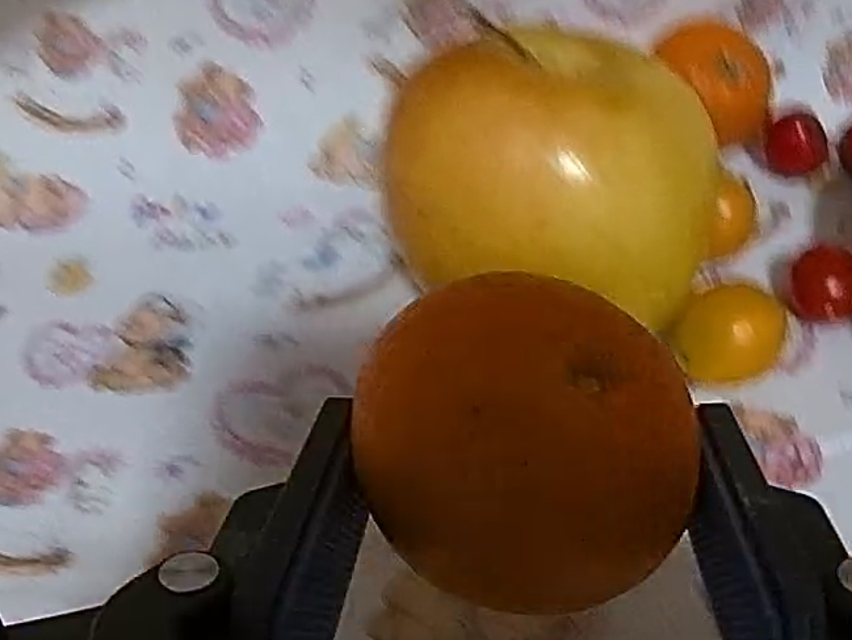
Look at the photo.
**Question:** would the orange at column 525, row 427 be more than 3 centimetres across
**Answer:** yes

